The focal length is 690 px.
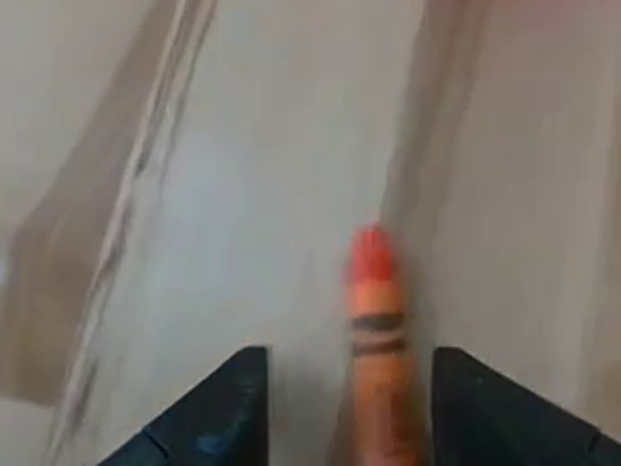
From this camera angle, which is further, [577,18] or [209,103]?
[577,18]

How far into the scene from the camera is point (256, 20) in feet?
0.412

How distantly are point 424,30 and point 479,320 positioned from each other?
5.6cm

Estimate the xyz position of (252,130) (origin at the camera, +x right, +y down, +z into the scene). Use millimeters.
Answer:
(-10, -18, 121)

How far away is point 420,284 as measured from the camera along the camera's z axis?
0.122m

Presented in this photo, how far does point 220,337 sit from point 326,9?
0.063 meters

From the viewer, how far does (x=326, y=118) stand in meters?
0.125

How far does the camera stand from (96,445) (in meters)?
0.104

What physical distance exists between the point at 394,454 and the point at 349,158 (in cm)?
5.1

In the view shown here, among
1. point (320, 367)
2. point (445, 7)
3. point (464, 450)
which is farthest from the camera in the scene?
point (445, 7)

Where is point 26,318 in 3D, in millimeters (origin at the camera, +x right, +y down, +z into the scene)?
(-44, 13, 106)

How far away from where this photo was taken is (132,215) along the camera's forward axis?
113 millimetres

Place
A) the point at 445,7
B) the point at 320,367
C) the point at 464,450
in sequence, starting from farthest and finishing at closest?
the point at 445,7, the point at 320,367, the point at 464,450

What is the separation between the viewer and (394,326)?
0.372ft

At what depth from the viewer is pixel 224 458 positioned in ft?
0.218

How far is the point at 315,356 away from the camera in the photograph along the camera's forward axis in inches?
4.53

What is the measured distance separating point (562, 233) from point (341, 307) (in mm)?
46

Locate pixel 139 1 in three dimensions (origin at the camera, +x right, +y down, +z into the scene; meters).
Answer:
(-0.030, -0.040, 0.121)

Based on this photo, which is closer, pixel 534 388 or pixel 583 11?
pixel 534 388

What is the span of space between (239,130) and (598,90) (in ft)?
0.241

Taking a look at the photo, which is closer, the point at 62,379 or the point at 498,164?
the point at 62,379

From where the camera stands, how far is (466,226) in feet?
0.415

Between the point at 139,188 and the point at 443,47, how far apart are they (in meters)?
0.064
